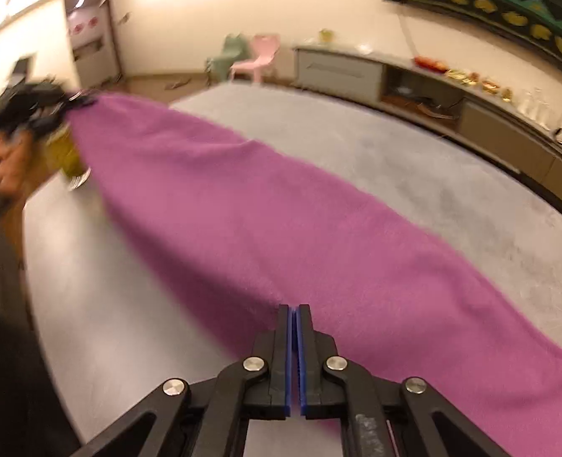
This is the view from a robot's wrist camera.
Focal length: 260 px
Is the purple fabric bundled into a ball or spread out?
Spread out
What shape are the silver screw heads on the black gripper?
Round
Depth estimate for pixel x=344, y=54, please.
The depth is 117.7 cm.
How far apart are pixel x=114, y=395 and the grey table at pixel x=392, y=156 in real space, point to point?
About 43.2 cm apart.
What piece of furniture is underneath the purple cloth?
Table
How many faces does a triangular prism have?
Five faces
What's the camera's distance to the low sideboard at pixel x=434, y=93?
About 115.4 cm from the camera.
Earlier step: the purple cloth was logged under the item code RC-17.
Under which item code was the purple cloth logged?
RC-17
